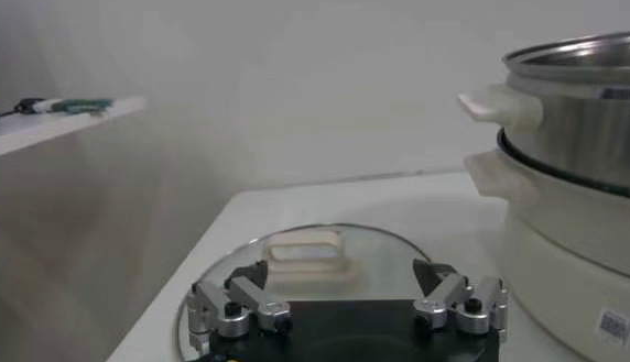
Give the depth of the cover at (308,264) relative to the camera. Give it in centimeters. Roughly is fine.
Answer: 38 cm
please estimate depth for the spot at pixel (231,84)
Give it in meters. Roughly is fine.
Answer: 0.64 m
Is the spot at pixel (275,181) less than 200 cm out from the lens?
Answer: yes
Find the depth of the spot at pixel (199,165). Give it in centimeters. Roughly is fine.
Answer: 71 cm
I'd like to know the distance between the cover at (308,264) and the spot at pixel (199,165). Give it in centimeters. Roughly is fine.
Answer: 41 cm
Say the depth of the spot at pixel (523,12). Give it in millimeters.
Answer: 552 mm
